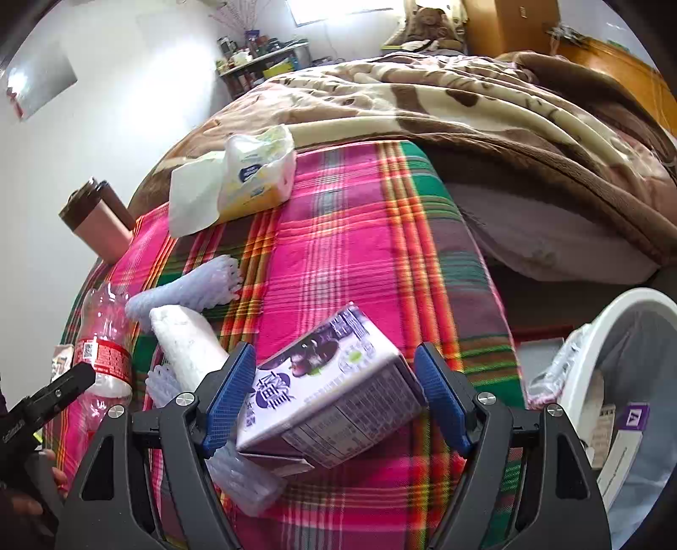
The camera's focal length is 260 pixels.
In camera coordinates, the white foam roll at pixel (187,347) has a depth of 0.128 meters.
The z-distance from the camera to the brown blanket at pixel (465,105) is 0.397 meters.
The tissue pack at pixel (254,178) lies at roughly 0.212 meters from the camera.
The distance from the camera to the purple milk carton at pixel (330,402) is 0.085 meters.
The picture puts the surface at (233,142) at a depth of 0.187 meters.
